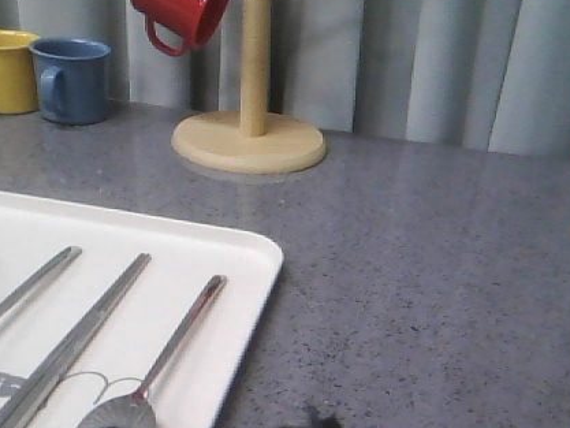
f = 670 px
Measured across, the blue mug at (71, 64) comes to 2.5 inches.
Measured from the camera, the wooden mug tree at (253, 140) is 25.1 inches away.
